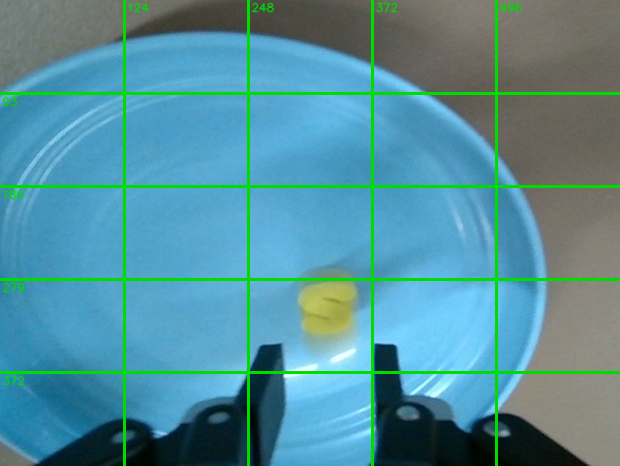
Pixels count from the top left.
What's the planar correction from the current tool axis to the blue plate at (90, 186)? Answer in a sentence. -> To aim the arm at the blue plate at (90, 186), jog it 2.8 in left and 2.4 in up.
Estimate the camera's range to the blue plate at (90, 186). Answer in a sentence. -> In this image, the depth of the blue plate at (90, 186) is roughly 6.2 in.
